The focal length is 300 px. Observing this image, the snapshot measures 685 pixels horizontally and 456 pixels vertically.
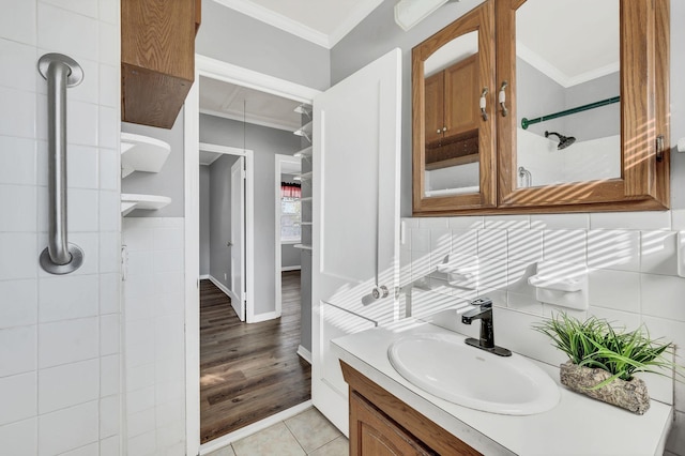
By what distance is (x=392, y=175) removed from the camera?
1.36 metres

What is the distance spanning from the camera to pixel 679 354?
75cm

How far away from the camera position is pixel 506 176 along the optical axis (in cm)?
108

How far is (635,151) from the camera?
80 centimetres

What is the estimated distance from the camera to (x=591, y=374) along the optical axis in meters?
0.75

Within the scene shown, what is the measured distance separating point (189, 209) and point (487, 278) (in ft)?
4.74

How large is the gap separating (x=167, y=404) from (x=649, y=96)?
222 centimetres

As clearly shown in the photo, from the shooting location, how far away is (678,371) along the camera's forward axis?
2.46ft

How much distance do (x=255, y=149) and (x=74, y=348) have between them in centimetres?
314

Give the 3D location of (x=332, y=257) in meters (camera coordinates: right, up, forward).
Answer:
(-0.06, -0.18, 1.79)

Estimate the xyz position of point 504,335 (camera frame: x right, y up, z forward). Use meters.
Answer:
(0.59, -0.39, 1.08)

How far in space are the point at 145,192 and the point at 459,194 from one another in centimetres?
147

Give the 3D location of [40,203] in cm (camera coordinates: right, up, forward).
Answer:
(-74, 6, 73)

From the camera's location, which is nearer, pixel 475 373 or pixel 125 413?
pixel 475 373

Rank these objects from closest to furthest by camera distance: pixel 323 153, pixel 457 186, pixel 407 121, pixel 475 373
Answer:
pixel 475 373, pixel 457 186, pixel 407 121, pixel 323 153

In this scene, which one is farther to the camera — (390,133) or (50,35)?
(390,133)

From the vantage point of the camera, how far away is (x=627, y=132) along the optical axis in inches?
32.0

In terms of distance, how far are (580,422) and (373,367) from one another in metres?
0.52

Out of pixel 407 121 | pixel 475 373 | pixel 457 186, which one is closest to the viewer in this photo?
pixel 475 373

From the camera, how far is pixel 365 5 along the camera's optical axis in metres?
1.71

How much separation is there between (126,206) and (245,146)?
8.53 ft

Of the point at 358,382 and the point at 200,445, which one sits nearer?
the point at 358,382

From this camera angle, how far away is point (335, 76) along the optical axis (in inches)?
79.7
